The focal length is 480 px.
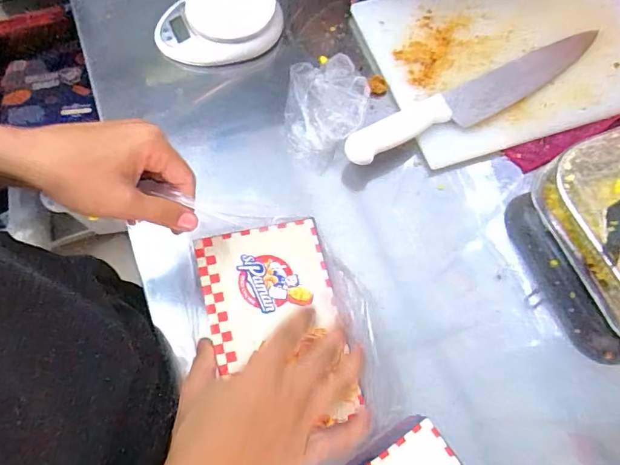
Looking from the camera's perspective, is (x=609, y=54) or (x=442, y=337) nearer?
(x=442, y=337)

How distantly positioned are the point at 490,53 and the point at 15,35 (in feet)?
2.893

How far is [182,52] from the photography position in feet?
1.909

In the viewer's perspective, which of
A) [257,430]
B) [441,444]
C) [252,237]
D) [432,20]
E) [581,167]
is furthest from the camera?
[432,20]

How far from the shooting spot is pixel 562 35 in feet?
1.914

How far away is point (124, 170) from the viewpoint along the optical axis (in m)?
0.327

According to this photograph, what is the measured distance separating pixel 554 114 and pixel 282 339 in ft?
1.360

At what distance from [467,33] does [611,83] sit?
17.6cm

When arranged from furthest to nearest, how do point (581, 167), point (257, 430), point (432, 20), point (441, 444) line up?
1. point (432, 20)
2. point (581, 167)
3. point (441, 444)
4. point (257, 430)

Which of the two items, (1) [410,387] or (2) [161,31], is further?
(2) [161,31]

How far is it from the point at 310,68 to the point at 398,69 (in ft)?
0.344

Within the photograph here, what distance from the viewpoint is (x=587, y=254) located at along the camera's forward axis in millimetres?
472

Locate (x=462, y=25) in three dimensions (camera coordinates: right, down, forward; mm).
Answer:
(189, -257, 589)

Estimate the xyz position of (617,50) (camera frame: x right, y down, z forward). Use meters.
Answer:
(0.374, -0.221, 0.577)

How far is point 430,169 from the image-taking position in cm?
53.5

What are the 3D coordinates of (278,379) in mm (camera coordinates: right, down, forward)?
(-22, 105, 340)

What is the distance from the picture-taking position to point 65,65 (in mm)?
929

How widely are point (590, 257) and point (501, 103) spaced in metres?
0.197

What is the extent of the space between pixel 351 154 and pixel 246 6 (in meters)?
0.247

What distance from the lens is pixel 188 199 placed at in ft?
1.213

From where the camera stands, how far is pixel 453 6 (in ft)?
1.962

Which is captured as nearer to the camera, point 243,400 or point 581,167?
point 243,400

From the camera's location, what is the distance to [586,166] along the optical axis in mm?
468
